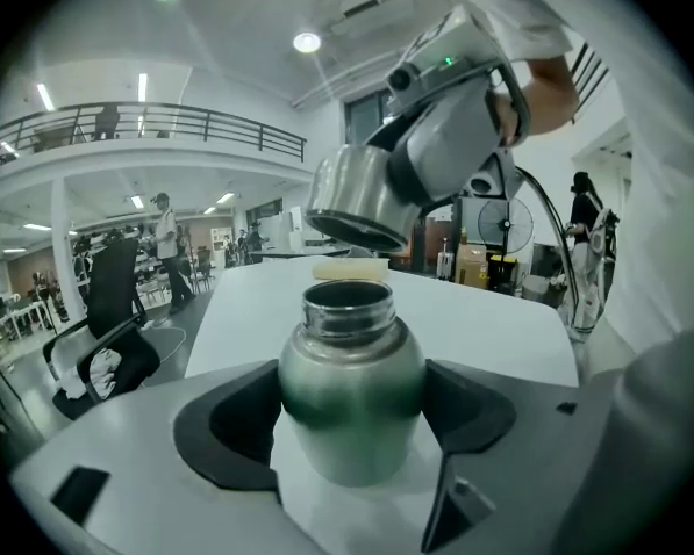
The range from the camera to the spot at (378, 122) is 3.241 m.
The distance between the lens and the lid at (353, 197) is 0.056 m.
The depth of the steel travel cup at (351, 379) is 0.062 m.
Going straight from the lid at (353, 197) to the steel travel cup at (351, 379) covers 0.066 m.
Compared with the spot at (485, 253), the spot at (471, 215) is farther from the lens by 0.395 m.
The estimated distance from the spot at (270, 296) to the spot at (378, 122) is 4.684 m.
